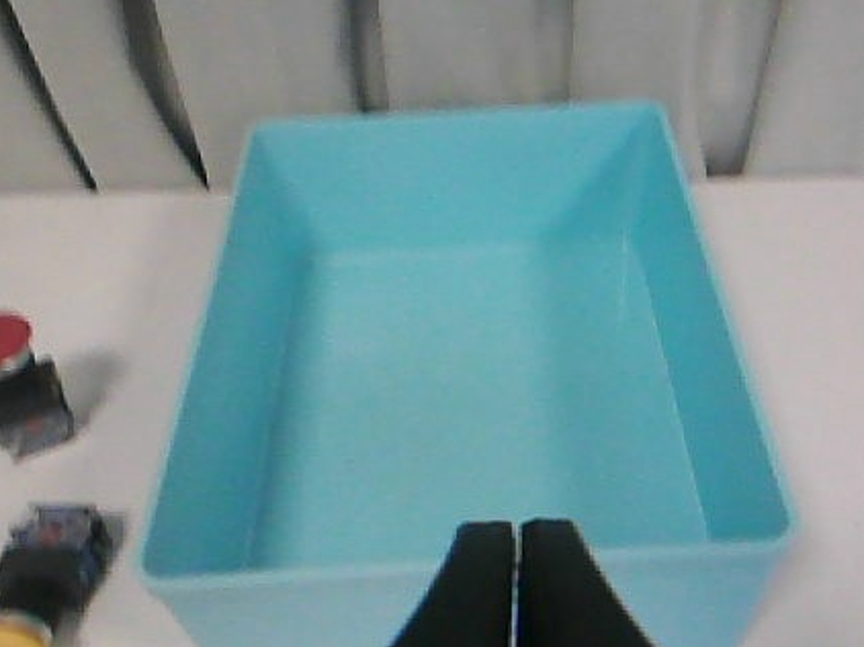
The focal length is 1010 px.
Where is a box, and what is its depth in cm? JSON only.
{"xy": [465, 322], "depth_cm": 58.5}
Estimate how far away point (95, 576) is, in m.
0.469
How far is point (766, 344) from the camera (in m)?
0.572
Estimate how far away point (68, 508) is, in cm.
47.0
